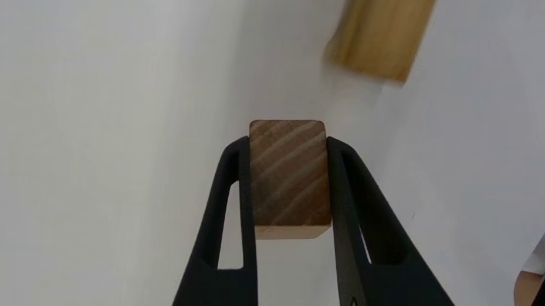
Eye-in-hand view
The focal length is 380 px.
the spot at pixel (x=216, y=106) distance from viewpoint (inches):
9.2
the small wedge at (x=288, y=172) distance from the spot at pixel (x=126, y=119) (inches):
6.0
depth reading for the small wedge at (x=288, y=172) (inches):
4.6
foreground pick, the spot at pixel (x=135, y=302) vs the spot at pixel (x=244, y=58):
spot at pixel (x=244, y=58)
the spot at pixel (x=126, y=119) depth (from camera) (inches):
9.2
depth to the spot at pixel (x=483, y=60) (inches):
9.1
